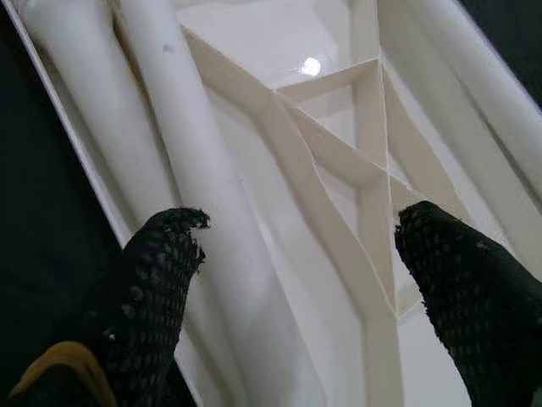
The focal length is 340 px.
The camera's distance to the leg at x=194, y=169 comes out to 14.1 centimeters.
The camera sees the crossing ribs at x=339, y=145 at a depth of 19.7 centimeters.
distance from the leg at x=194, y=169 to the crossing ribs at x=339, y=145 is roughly 9.2 centimeters
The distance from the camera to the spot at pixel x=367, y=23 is 24.8 centimeters.
